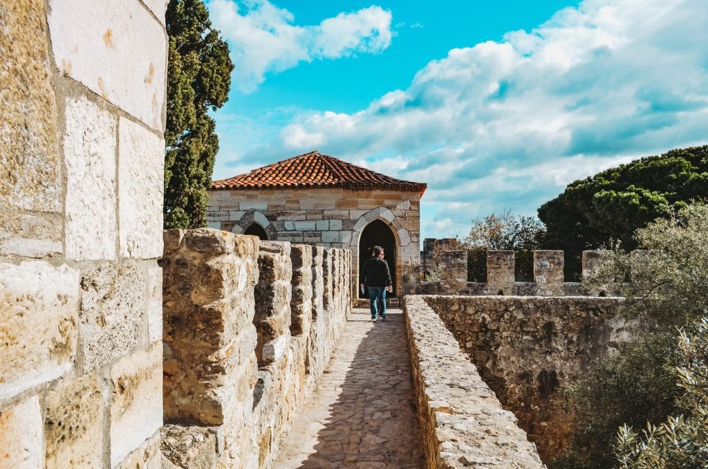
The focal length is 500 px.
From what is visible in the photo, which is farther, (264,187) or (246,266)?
(264,187)

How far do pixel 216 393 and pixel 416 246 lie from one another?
11532 millimetres

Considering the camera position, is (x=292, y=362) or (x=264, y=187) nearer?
(x=292, y=362)

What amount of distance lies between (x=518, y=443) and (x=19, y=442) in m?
2.16

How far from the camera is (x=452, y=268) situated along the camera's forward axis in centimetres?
1176

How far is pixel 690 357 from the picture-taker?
560 centimetres

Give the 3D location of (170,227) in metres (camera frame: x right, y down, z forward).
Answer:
(-3.98, -0.16, 10.89)

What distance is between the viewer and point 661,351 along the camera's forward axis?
298 inches

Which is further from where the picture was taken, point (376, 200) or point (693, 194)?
point (693, 194)

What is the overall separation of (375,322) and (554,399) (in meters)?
3.61

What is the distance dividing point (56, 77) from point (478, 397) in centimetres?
290

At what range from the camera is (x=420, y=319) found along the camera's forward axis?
22.0 feet

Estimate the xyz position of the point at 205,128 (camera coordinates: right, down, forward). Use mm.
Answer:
(-3669, -2614, 12383)

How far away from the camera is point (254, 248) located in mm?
2480

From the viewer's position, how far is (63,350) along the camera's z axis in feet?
3.52

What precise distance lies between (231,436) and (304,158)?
46.8 ft

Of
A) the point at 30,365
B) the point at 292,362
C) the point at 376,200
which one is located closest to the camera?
the point at 30,365

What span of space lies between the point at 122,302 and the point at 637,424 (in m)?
8.29

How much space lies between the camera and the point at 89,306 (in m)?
1.17

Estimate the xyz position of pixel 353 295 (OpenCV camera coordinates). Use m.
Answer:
(-0.01, 1.54, 12.69)

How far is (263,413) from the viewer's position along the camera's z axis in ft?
9.57

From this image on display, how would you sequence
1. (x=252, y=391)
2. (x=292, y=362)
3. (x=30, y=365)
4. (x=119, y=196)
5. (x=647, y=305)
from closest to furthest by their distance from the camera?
(x=30, y=365), (x=119, y=196), (x=252, y=391), (x=292, y=362), (x=647, y=305)

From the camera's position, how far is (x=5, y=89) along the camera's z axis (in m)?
0.90
